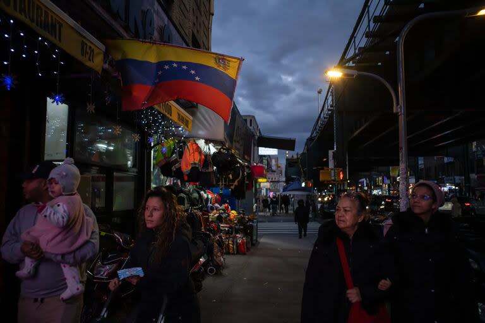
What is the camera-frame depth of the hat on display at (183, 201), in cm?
754.7
